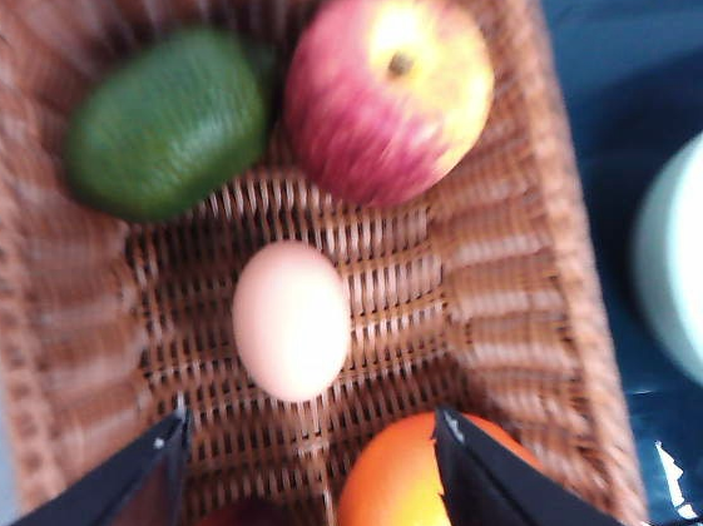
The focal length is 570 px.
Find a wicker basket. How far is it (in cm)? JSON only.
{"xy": [479, 313], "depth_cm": 23.7}
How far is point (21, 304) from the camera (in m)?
0.171
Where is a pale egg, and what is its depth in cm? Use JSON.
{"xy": [292, 301], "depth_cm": 20.0}
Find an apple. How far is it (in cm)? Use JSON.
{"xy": [390, 88], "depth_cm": 17.6}
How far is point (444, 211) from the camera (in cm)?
24.5
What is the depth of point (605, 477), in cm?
20.3
